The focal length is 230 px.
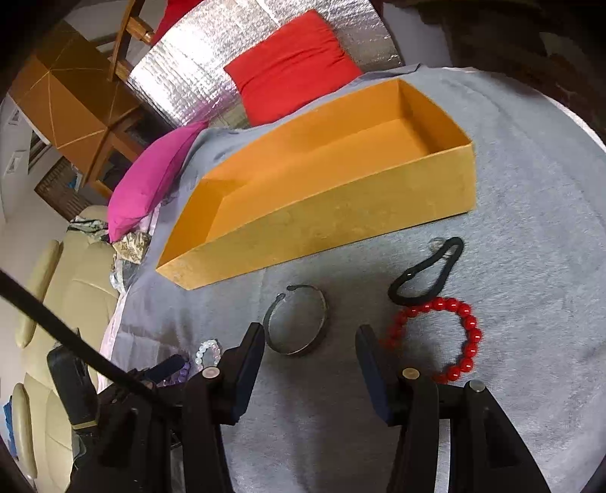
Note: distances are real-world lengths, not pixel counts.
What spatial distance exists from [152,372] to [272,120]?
0.70 m

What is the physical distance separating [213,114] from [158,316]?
0.89 metres

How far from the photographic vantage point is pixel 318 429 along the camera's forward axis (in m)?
0.13

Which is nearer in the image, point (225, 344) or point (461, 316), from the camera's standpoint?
point (461, 316)

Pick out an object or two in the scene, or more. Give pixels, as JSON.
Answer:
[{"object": "red bead bracelet", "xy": [436, 338]}, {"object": "metal bangle", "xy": [297, 322]}]

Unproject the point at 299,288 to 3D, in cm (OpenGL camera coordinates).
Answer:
(-0.6, -1.8, -20.3)

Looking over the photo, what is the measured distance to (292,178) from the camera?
30.6 centimetres

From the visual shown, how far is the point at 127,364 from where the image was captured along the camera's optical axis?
0.34 meters

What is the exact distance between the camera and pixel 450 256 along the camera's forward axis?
14.3 centimetres

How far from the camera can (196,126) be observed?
22.84 inches

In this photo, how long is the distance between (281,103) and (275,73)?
0.436 ft

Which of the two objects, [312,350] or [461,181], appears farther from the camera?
[312,350]

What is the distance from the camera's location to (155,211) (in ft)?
2.03

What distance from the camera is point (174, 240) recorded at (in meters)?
0.31

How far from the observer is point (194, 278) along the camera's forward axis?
0.890ft

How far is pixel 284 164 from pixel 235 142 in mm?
319

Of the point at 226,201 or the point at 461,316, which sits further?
the point at 226,201

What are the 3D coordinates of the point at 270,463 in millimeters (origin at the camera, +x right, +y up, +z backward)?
(-28, -151, -130)
